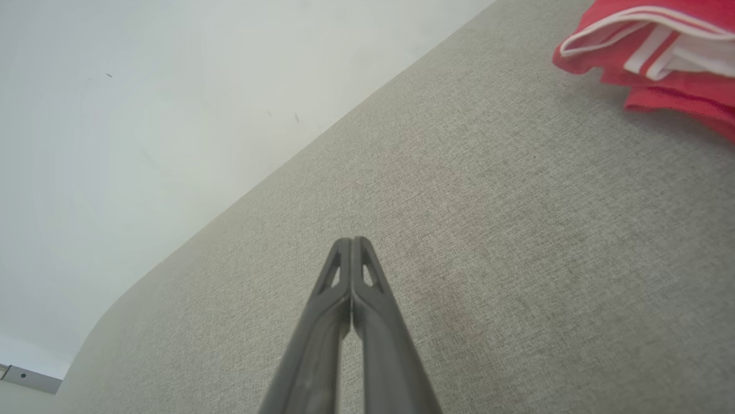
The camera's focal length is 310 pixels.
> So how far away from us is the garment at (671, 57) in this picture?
Roughly 5.1 inches from the viewpoint.
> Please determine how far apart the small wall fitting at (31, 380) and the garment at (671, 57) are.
Best guess: 61.6 inches.
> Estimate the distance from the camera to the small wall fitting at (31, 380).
The camera is 35.0 inches from the small wall fitting at (31, 380).
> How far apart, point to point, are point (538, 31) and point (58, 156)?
Roughly 31.4 inches.
